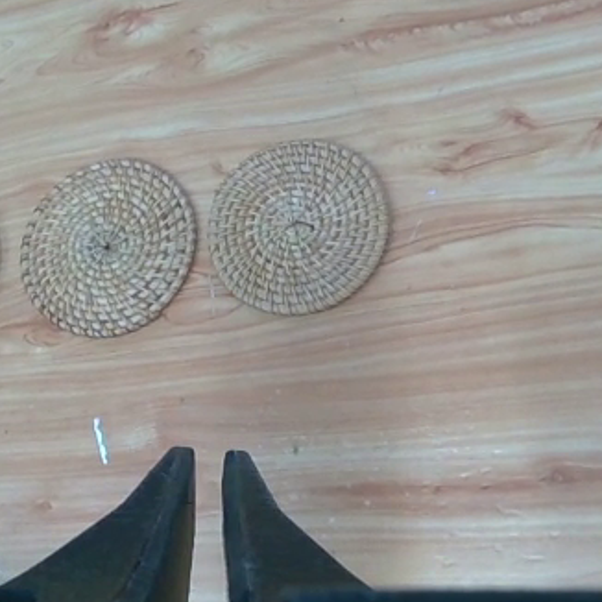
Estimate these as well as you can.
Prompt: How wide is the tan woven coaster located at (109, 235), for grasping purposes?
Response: about 10.5 cm

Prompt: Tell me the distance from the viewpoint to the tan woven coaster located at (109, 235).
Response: about 40.9 cm

